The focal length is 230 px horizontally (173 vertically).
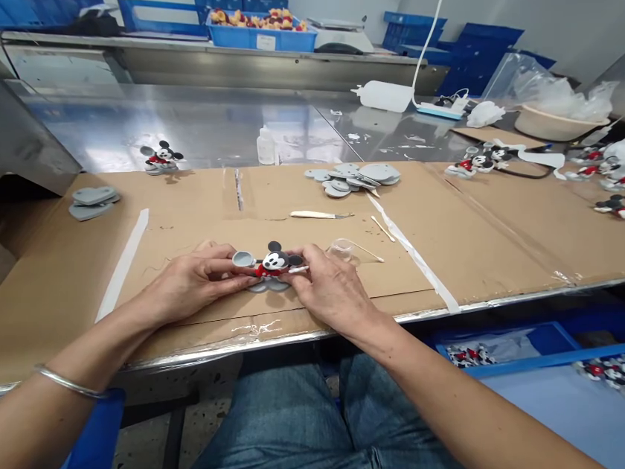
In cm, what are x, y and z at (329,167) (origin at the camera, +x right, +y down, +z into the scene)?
(3.5, -18.5, 50.1)

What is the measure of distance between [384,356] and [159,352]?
8.29 inches

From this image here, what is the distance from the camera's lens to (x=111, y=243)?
11.88 inches

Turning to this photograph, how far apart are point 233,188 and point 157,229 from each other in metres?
0.161

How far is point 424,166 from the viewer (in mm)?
561

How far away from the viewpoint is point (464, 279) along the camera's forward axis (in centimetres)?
31.4

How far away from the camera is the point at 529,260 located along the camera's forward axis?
14.19 inches

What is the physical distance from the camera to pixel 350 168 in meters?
0.495

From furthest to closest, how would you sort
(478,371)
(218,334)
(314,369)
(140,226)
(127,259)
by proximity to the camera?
1. (478,371)
2. (314,369)
3. (140,226)
4. (127,259)
5. (218,334)

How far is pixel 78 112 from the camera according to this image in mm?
953

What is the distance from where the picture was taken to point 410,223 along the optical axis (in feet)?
1.280

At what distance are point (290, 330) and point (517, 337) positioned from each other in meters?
0.876

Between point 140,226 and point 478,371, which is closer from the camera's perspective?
point 140,226

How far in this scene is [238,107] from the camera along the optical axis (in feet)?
3.702

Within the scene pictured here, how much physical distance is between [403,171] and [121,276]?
1.837 ft

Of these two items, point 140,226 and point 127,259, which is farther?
point 140,226

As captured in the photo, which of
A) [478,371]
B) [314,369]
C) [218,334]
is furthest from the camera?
[478,371]

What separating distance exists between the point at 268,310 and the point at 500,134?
3.070ft

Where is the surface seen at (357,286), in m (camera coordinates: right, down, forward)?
(0.042, 0.065, 0.219)

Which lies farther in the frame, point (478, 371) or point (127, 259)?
point (478, 371)

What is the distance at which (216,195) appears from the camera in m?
0.405

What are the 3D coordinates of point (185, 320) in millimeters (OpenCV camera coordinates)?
(-135, 122, 236)

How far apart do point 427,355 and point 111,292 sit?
1.103 ft
